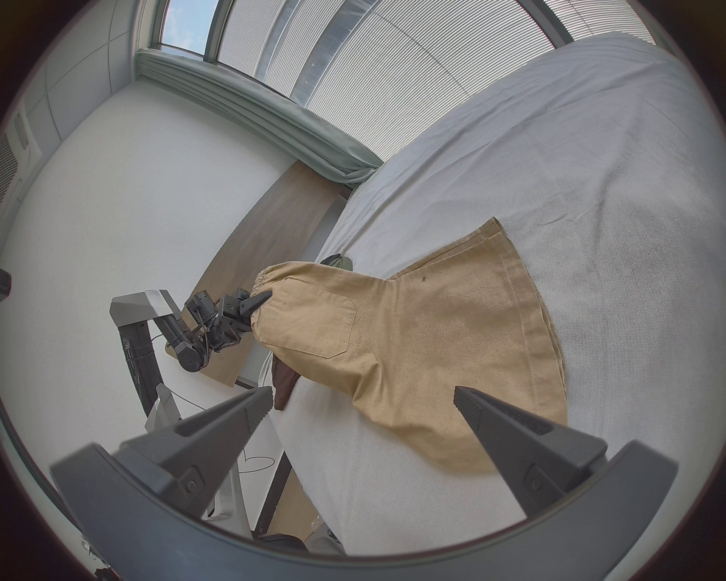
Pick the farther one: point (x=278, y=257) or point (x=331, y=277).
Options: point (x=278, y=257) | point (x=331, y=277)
point (x=278, y=257)
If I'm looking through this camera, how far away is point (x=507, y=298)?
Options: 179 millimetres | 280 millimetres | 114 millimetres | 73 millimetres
179 millimetres
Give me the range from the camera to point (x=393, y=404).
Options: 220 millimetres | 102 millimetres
220 millimetres
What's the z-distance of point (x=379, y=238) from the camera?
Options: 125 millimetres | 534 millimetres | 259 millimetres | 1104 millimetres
534 millimetres
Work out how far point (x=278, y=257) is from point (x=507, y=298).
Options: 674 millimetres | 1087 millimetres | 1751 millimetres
1087 millimetres
